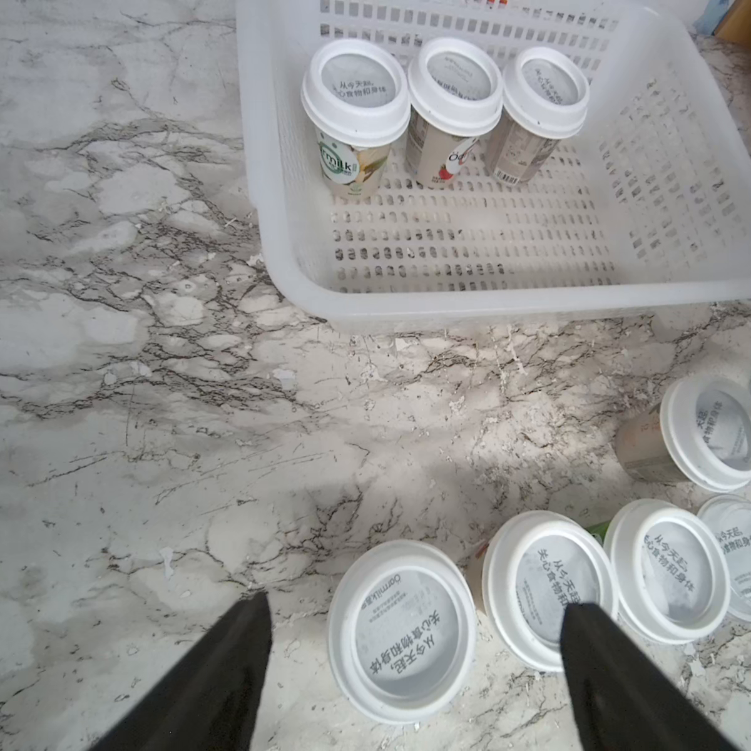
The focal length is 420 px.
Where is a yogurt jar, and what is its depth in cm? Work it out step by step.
Pixel: (352, 87)
Edge pixels: (315, 129), (408, 102)
Size in pixels = √((408 - 315)² + (129 - 102)²) = 97 px
Physical size ≈ 6.3 cm
Distance = focal length · physical size / size in pixels = 420 · 6.3 / 97 = 27.3 cm
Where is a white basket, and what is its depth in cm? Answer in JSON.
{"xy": [640, 225], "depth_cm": 35.7}
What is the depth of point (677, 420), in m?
0.263
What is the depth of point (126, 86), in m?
0.332
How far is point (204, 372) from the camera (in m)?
0.279
